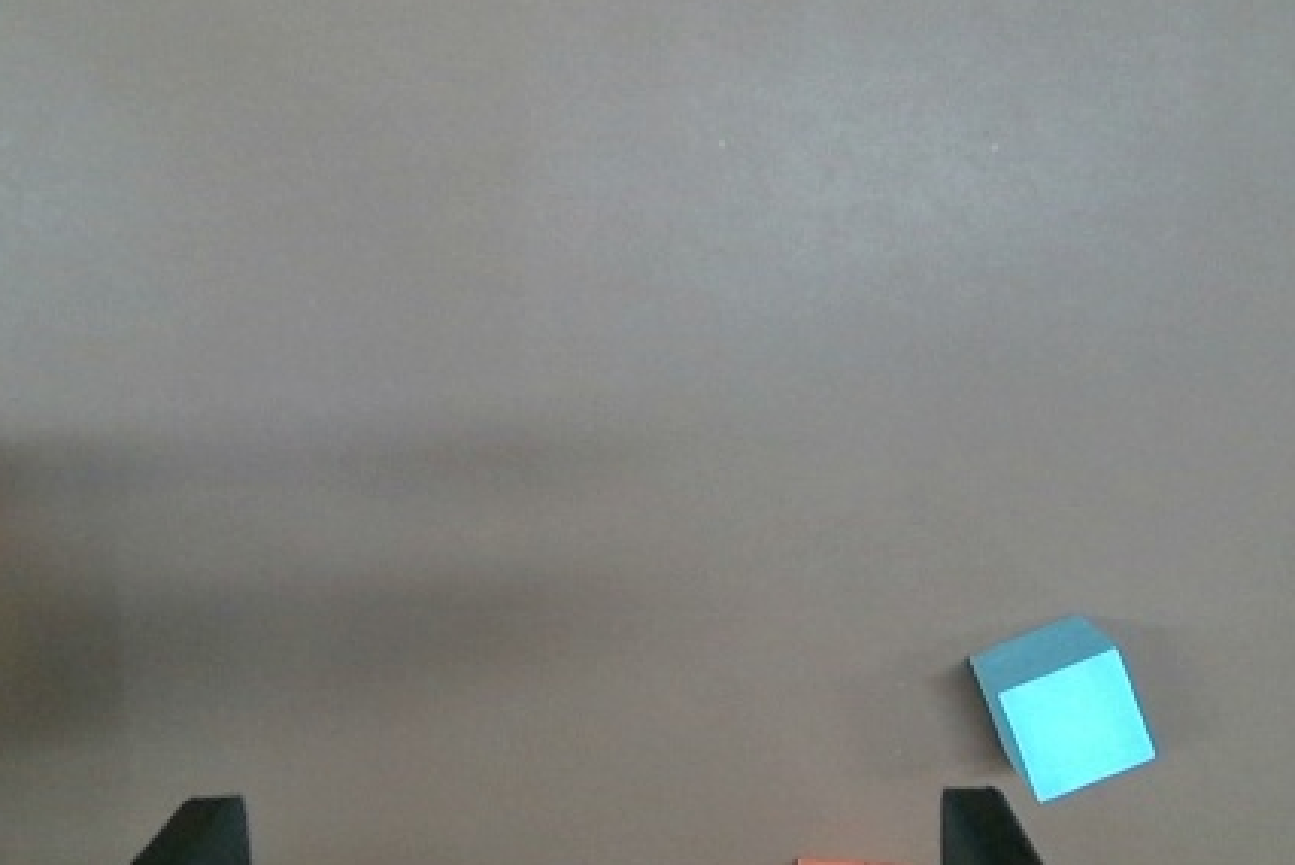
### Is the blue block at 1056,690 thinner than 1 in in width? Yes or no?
No

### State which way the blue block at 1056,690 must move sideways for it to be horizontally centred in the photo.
Left

